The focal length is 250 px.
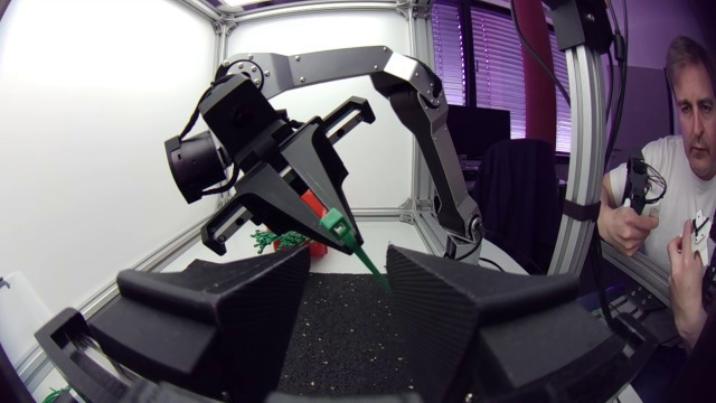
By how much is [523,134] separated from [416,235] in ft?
8.70

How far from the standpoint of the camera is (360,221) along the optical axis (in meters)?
0.87

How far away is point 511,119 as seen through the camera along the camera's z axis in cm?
244.3

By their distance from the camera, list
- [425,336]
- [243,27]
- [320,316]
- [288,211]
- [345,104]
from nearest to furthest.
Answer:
[425,336] < [288,211] < [345,104] < [320,316] < [243,27]

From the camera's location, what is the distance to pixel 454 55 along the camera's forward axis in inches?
91.83

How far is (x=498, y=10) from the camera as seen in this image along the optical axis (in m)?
2.14

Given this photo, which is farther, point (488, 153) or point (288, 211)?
point (488, 153)

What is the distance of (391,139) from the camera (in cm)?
85.2

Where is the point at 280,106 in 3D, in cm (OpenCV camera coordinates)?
(-23.5, -26.5, 83.8)

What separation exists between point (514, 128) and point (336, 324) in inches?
118.27

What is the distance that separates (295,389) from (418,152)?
75.2cm

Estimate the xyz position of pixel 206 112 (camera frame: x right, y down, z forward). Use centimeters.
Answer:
(-9.4, -4.7, 14.5)

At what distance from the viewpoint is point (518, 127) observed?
96.40 inches

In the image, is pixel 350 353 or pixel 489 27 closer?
pixel 350 353

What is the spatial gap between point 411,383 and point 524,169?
41.06 inches

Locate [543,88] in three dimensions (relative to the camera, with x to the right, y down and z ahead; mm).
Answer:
(1835, -880, 1738)

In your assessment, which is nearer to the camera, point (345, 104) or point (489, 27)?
point (345, 104)

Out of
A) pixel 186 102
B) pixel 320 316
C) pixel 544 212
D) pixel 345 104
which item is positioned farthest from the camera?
pixel 544 212

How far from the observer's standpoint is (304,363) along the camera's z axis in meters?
0.28

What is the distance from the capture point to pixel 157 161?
1.789 feet

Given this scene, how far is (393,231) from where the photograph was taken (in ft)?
2.55

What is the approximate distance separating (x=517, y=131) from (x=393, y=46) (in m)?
2.49

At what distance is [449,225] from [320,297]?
0.28 metres
